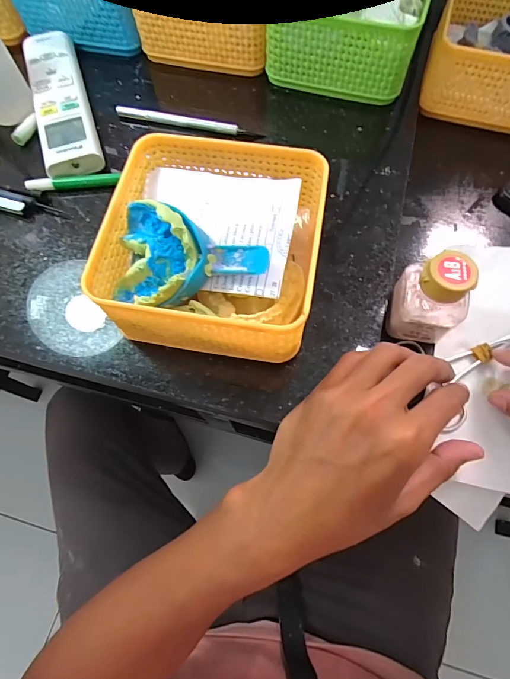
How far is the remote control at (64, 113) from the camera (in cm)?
33.9
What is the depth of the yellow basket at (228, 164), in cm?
25.0
